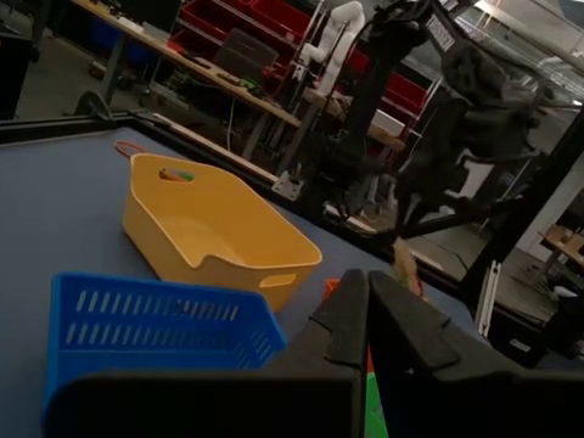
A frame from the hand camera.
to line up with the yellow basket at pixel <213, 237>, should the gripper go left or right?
Left
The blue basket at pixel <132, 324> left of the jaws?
Yes
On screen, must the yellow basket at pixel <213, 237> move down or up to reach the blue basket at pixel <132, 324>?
Down
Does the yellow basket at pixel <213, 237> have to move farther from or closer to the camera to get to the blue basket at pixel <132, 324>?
Closer
